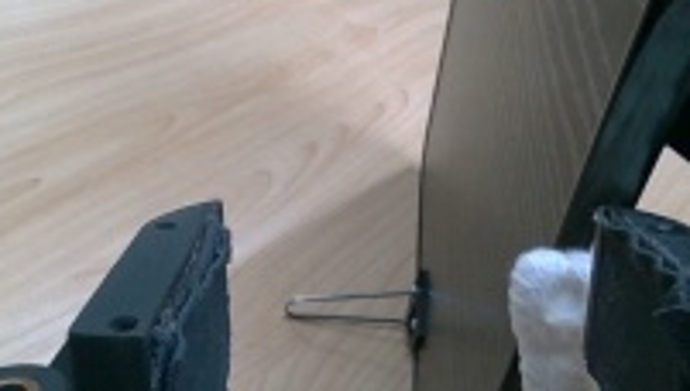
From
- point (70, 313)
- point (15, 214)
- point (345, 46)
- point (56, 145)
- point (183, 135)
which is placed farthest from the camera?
point (345, 46)

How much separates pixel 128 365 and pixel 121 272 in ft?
0.05

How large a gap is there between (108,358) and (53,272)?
293 mm

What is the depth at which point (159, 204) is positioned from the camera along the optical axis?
0.40 m

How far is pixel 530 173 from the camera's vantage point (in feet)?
0.61

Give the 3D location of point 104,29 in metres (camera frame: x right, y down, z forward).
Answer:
(-0.153, -0.105, 0.480)

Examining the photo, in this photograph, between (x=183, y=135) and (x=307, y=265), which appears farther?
(x=183, y=135)

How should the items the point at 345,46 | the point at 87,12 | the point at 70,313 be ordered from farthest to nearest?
the point at 345,46
the point at 87,12
the point at 70,313

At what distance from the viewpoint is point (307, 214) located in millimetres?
436

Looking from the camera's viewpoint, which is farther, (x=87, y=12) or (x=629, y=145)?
(x=87, y=12)

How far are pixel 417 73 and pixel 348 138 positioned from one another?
0.401 feet

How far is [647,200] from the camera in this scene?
0.60 meters

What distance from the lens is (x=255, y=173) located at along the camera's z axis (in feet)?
1.45

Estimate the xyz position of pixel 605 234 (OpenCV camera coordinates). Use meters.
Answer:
(0.034, 0.005, 0.098)

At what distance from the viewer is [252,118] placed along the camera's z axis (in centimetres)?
47.7

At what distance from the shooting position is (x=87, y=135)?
16.14 inches

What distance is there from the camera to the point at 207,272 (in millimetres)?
91

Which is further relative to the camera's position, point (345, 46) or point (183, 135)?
point (345, 46)

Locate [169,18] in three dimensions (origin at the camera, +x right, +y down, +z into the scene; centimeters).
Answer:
(-11.9, -12.0, 51.6)

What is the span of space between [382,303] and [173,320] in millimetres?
338

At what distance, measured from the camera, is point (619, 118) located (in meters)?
0.13

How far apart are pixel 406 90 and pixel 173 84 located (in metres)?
0.18

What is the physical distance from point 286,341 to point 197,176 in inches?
4.46
